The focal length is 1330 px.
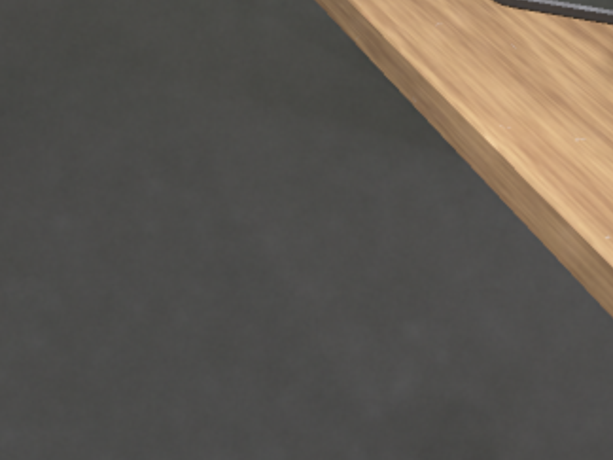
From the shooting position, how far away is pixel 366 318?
188.1 centimetres

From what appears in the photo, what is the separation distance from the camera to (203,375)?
5.830ft

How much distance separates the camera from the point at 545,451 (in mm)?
1641

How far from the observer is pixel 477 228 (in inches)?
82.11
